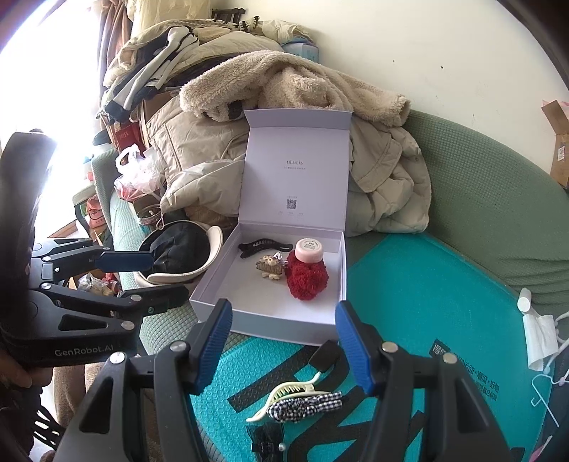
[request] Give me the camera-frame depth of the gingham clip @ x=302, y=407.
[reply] That's 0.207 metres.
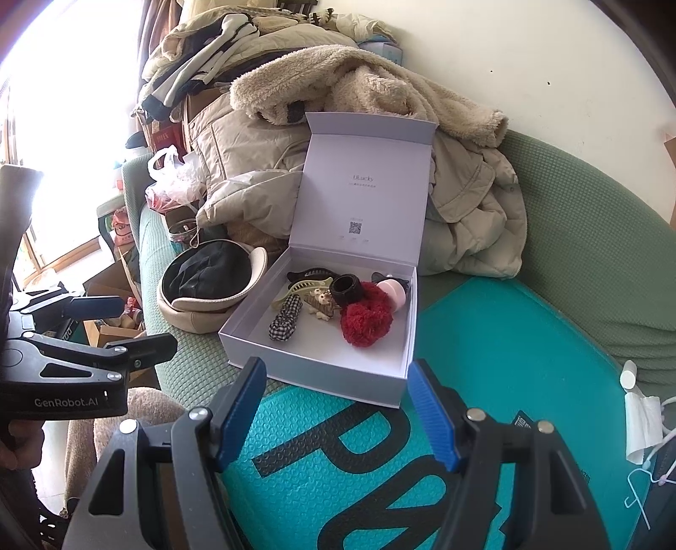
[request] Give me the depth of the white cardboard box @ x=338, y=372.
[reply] That's 0.264 metres.
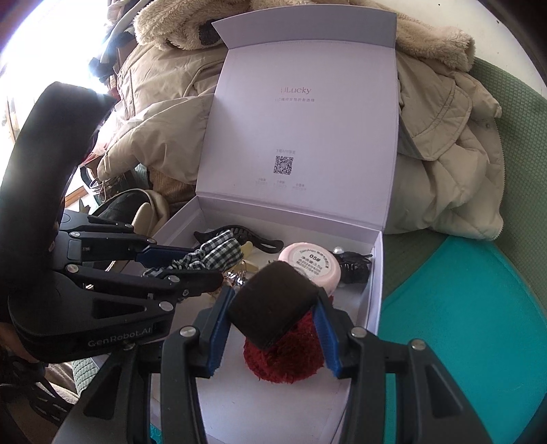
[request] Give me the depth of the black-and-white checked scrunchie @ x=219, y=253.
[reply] That's 0.159 metres.
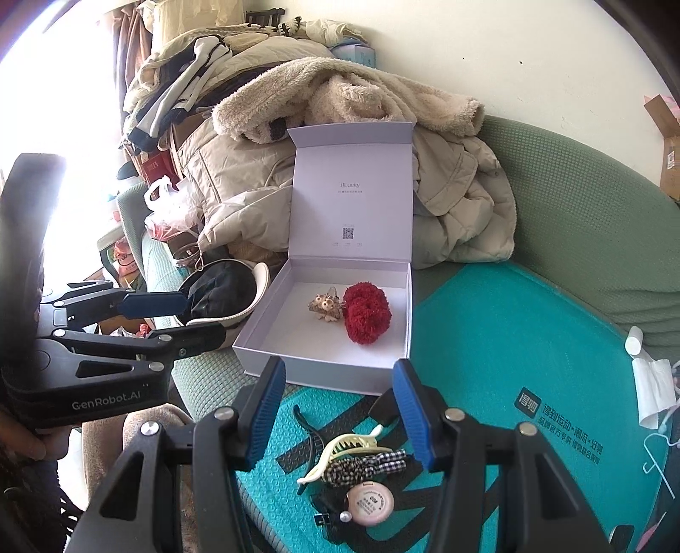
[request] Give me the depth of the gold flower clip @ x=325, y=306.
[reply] That's 0.392 metres.
